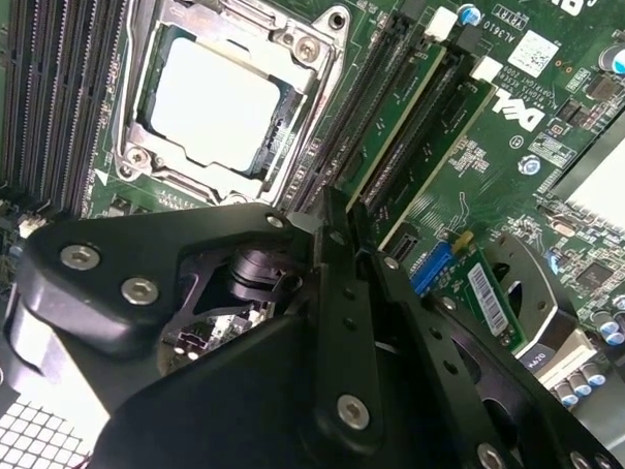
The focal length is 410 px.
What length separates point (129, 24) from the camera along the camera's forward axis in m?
0.146

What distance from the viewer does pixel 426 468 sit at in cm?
6.7

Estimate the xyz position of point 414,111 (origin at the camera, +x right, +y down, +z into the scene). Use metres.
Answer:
(0.039, -0.047, 0.155)

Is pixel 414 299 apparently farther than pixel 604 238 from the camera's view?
No

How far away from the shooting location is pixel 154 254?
0.261 feet

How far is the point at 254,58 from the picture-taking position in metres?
0.146

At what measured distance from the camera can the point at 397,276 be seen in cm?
12.2

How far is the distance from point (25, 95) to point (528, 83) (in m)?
0.199

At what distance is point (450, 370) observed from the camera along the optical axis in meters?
0.085

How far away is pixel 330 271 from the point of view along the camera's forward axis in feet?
0.328

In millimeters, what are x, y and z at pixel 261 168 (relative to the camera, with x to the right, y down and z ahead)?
(-21, -27, 170)

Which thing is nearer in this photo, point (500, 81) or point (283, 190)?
point (500, 81)

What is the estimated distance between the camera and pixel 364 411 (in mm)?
64

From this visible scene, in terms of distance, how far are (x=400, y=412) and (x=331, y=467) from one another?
0.022 metres

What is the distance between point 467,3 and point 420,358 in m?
0.120

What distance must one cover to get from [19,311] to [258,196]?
0.116 metres

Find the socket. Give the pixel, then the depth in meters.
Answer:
(212, 102), 0.155 meters

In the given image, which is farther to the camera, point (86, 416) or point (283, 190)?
point (283, 190)
